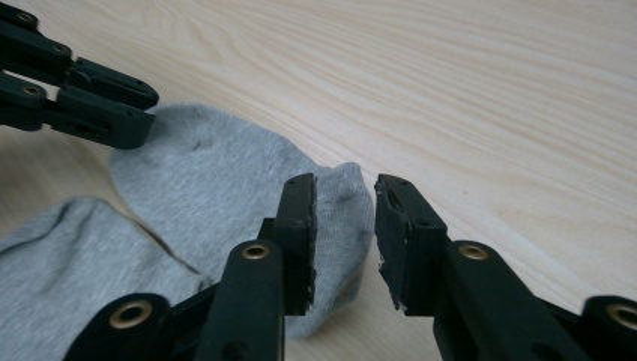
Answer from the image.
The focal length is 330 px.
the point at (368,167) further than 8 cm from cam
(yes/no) Yes
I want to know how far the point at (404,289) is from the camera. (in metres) Estimated at 0.073 m.
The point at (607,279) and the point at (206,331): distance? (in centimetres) Roughly 16.1 cm in a straight line.
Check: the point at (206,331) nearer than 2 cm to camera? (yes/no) No
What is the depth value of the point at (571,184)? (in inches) Its depth is about 6.2 in.
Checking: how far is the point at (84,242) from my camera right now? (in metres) 0.161 m or so.
